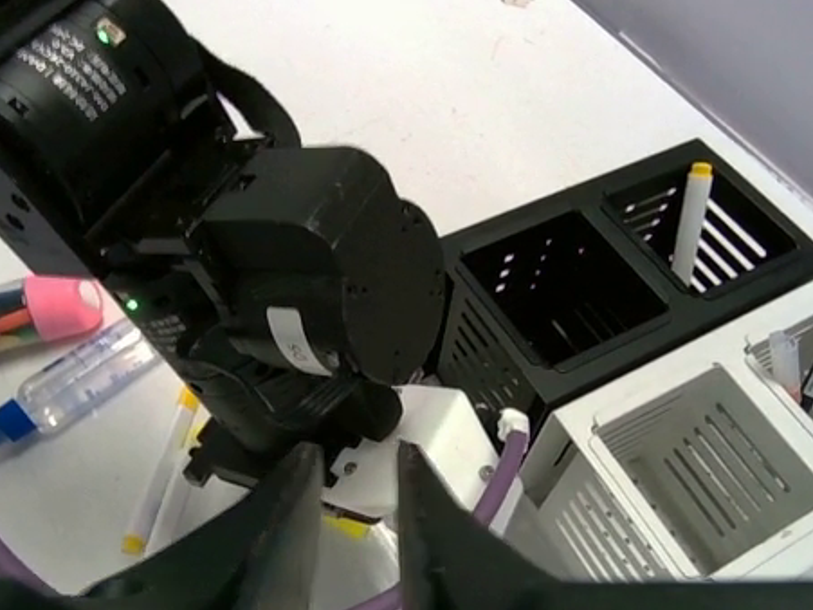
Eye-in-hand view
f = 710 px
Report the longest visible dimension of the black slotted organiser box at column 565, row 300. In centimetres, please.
20.2 cm
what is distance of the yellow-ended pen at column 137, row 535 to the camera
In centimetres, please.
40.1 cm
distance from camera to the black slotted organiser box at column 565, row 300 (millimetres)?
416 mm
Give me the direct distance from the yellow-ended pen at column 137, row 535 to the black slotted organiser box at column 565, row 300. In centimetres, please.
28.2 cm
